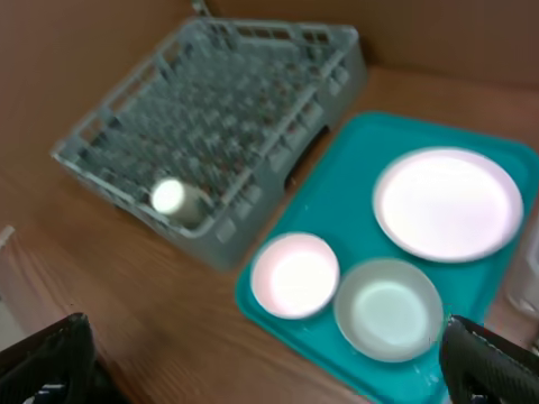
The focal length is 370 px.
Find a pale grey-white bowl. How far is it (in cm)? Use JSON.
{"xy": [386, 303], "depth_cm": 46.4}
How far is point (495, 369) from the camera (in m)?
0.07
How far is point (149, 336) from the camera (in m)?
0.56
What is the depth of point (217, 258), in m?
0.56
